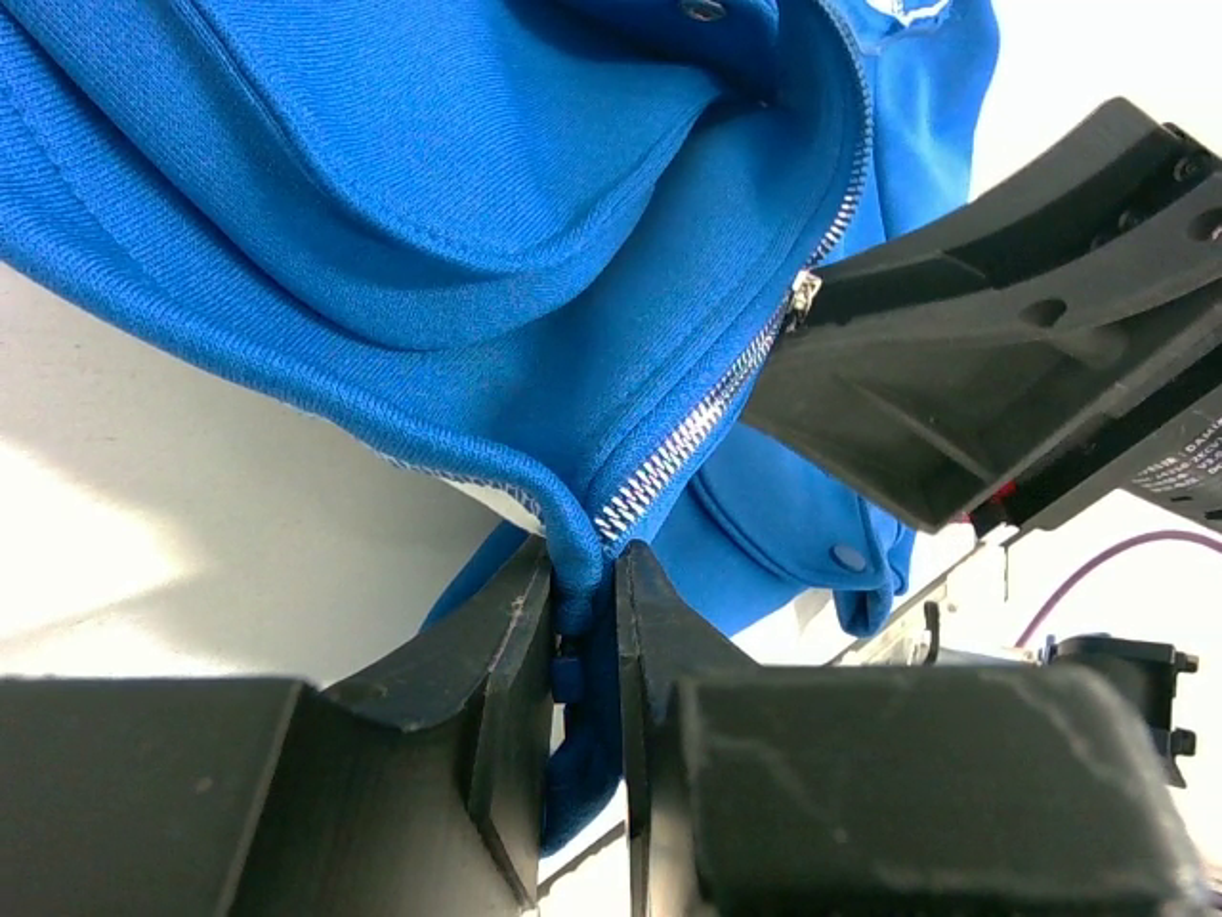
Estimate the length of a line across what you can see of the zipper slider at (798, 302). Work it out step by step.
Actual size ≈ 1.6 cm
Opposite edges: (785, 331), (812, 272)
Apparent size = √((812 - 785)² + (331 - 272)²) = 65 px
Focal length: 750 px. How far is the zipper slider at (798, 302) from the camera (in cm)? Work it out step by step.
Depth = focal length · actual size / apparent size = 750 · 1.6 / 65 = 18.5 cm
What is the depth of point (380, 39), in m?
0.144
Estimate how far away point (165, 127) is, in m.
0.115
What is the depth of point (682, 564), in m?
0.258
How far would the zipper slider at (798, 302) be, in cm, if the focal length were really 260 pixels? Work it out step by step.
Depth = focal length · actual size / apparent size = 260 · 1.6 / 65 = 6.4 cm
